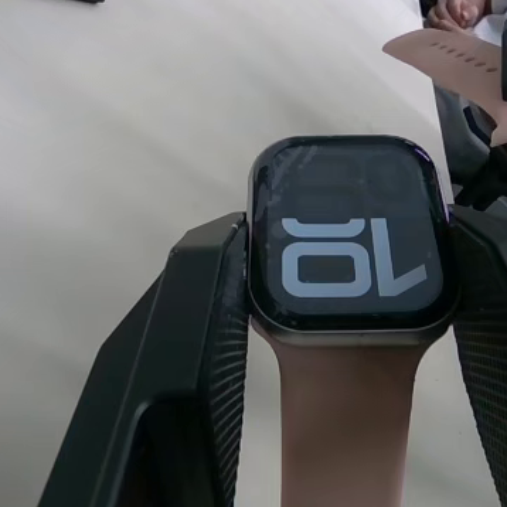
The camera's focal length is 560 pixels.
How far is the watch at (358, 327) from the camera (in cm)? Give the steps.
True span ≈ 2.9 cm
Opposite edges: (258, 327), (448, 327)
Apparent span = 448 - 258 = 190 px
Distance from the camera = focal length * true span / apparent span = 560 * 2.9 / 190 = 8.5 cm
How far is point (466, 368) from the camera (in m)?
0.089
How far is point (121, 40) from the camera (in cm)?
23.3
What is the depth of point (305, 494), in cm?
9.1
